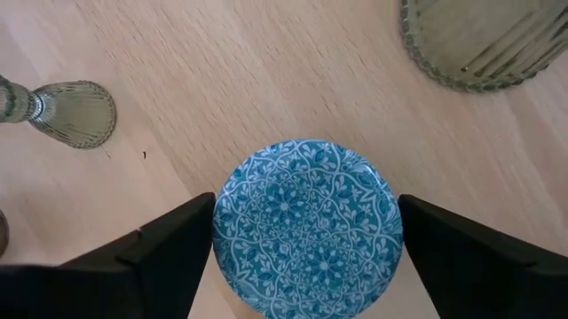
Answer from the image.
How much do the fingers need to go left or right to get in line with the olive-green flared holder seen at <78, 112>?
left by 201 mm

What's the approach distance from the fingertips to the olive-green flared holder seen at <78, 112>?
168 mm

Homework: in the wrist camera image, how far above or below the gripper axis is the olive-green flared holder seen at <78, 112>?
up by 2 mm

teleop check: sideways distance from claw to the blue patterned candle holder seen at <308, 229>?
left by 3 mm

